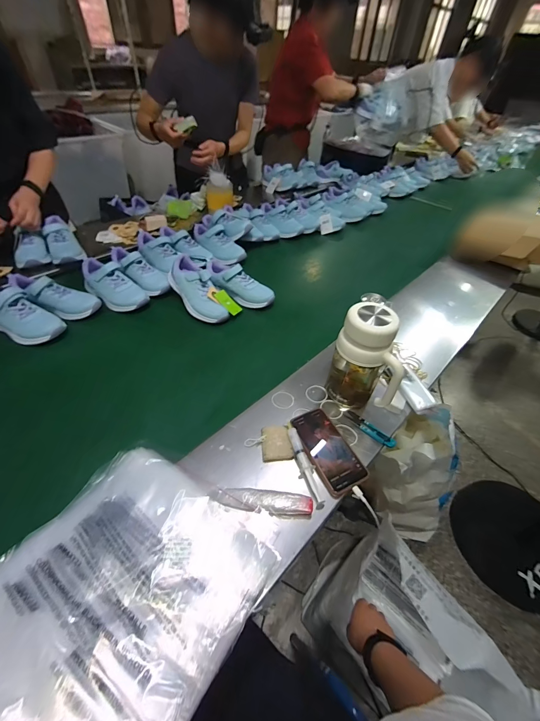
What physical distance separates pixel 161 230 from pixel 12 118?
48.7 cm

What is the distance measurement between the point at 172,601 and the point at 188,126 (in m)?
1.33

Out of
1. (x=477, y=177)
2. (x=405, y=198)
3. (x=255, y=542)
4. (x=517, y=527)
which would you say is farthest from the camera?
(x=477, y=177)

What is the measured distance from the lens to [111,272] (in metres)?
0.83

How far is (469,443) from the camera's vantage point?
135.6 centimetres

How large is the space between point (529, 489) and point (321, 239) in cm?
136.8

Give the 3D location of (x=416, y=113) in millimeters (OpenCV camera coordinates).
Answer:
(936, -1582, 1907)

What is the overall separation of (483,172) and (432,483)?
227.3 centimetres

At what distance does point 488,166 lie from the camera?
2.09 metres

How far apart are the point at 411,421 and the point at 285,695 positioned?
0.70 m

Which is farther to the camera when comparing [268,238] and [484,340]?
[484,340]

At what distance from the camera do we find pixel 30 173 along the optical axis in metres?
0.91

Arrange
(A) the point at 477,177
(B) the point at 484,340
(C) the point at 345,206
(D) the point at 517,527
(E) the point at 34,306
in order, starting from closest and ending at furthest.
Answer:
(E) the point at 34,306 → (D) the point at 517,527 → (C) the point at 345,206 → (B) the point at 484,340 → (A) the point at 477,177

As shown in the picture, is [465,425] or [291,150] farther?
[291,150]

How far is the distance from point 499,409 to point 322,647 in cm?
128.3

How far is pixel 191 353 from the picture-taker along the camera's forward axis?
2.418 feet

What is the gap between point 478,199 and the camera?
1.76 meters

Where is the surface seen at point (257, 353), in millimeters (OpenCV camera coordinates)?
(-32, -19, 770)

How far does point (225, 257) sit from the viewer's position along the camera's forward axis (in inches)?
41.09

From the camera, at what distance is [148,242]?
97.6 cm

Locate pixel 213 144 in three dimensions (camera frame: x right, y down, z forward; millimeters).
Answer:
(-224, -850, 1174)

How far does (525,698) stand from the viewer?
550mm

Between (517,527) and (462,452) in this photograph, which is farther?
(462,452)
